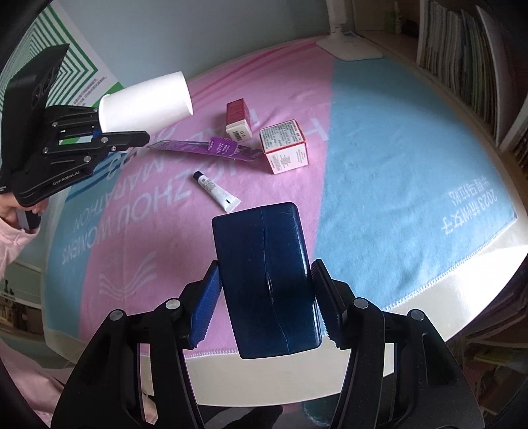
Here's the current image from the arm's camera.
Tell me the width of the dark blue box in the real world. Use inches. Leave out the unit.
1.9

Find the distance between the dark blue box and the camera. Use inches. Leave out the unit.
4.1

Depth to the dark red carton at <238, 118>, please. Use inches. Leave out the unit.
9.7

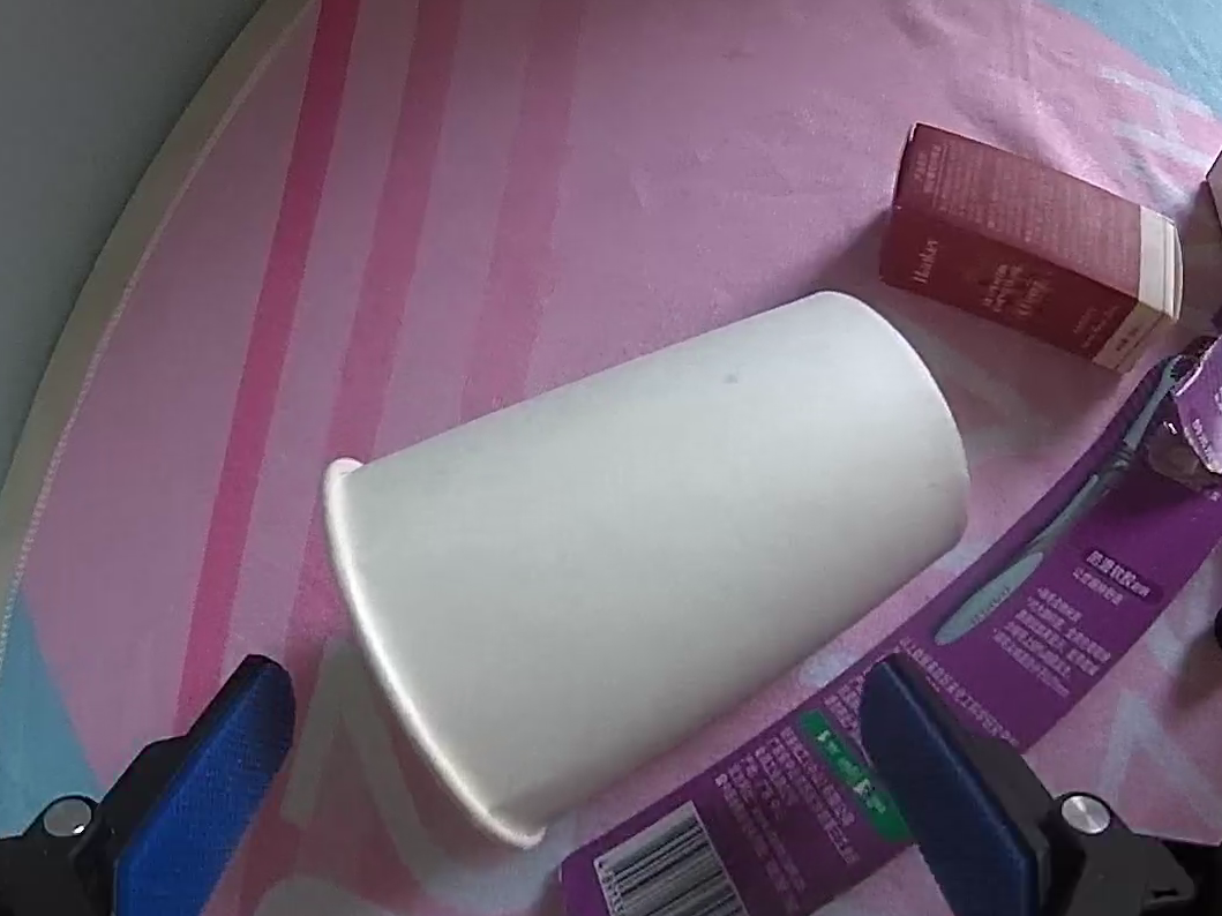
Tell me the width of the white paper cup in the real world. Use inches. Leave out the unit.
2.1

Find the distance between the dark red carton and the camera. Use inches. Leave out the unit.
4.7

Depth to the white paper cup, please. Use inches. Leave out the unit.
3.5

